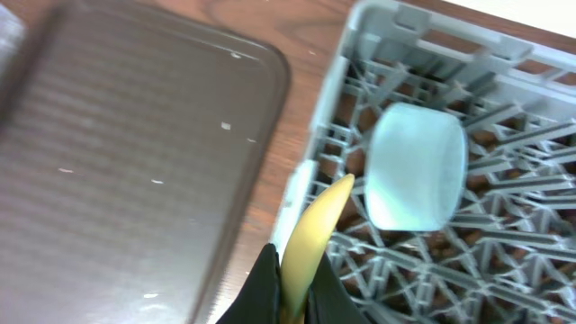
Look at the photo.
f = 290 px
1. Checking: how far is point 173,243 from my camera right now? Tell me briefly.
Measured from the camera, point 173,243 is 0.311 m away.
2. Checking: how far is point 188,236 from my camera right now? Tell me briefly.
Measured from the camera, point 188,236 is 0.312 m away.
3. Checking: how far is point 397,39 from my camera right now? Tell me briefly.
Measured from the camera, point 397,39 is 0.293 m away.
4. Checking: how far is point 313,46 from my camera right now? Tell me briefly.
Measured from the camera, point 313,46 is 0.356 m away.
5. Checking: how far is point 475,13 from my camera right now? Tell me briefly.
Measured from the camera, point 475,13 is 0.368 m away.
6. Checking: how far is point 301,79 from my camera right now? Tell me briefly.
Measured from the camera, point 301,79 is 0.348 m away.
